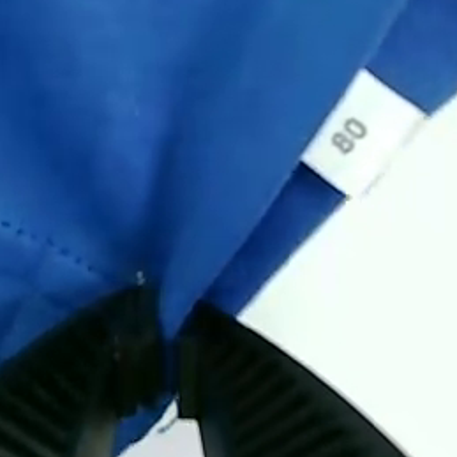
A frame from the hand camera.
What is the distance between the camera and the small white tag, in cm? approximately 12 cm
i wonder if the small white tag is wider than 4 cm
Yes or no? no
